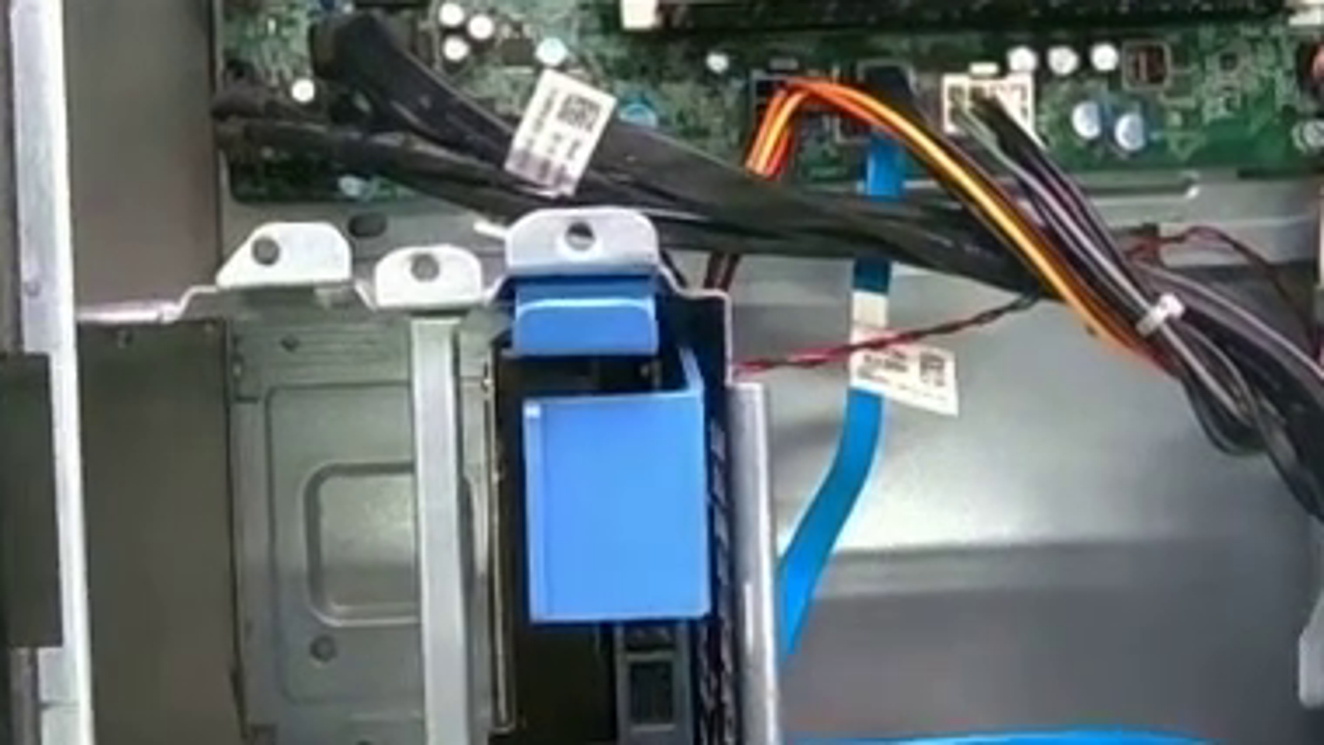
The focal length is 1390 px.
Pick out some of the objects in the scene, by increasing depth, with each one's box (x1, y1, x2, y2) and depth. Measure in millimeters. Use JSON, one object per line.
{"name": "blue plastic drive caddy", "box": [512, 275, 711, 623], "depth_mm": 160}
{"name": "blue plastic strap", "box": [777, 136, 906, 658], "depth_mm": 251}

